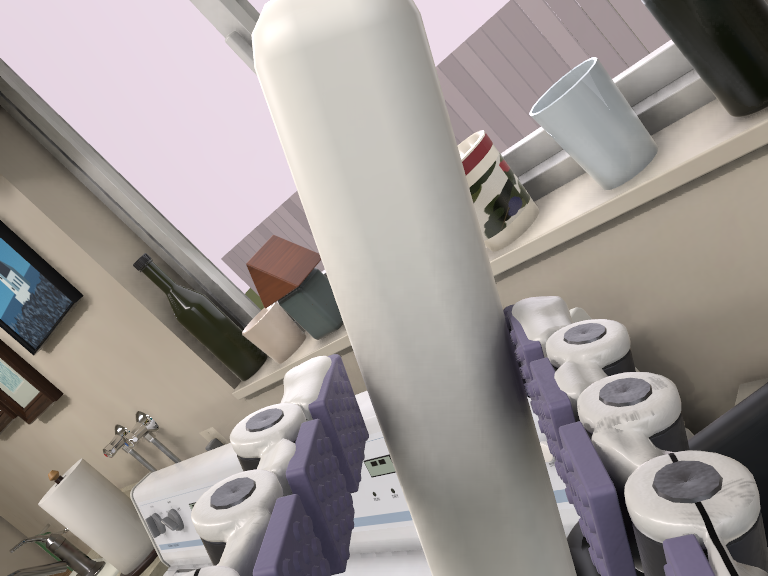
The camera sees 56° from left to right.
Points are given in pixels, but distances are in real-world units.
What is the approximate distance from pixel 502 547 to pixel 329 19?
0.116m

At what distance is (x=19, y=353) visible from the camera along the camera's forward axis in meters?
1.941

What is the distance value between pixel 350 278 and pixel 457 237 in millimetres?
23

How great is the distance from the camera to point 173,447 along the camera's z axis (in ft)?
6.049

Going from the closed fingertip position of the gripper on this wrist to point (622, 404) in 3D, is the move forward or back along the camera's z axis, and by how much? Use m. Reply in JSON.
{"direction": "back", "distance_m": 0.041}

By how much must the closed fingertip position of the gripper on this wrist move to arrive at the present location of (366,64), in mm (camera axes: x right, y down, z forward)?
(-14, -66, -17)

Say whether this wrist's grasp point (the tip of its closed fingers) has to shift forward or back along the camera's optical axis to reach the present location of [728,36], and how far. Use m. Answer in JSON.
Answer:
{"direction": "forward", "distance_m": 0.440}

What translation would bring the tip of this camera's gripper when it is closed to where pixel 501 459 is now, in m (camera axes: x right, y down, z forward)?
(0.014, 0.011, 0.008)

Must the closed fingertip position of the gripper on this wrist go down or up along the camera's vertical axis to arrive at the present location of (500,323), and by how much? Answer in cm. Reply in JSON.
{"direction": "up", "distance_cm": 1.8}

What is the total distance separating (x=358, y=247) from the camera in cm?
14.1

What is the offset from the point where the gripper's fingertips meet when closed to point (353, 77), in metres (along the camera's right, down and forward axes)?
(-0.016, -0.064, -0.016)

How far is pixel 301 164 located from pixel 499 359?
5.7cm

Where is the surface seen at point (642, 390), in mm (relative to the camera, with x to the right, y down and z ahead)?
(38, 15, 107)

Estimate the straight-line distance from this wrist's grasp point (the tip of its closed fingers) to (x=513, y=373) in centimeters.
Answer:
2.0

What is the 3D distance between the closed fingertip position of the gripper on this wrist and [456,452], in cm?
1.2

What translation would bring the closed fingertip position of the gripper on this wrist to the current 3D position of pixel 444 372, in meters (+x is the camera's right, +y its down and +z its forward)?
(0.002, -0.008, 0.001)

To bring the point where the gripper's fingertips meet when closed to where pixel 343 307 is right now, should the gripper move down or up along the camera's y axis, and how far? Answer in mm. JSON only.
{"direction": "up", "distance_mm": 21}

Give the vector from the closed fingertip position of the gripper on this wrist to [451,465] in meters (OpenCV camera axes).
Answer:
(0.004, 0.013, 0.008)

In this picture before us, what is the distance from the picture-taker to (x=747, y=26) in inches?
22.94

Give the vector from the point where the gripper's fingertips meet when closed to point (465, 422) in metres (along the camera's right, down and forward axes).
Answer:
(0.006, 0.003, 0.004)
